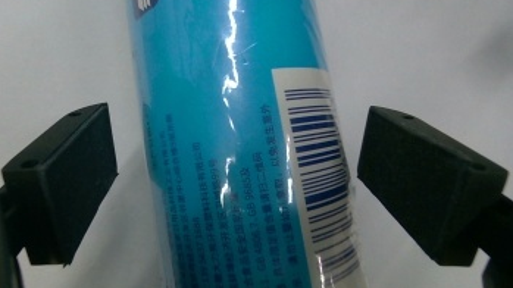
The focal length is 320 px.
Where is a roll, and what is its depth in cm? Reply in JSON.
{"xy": [235, 160], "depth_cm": 7.4}
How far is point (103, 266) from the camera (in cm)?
12.8
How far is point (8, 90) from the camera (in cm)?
13.0
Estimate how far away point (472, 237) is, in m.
0.07
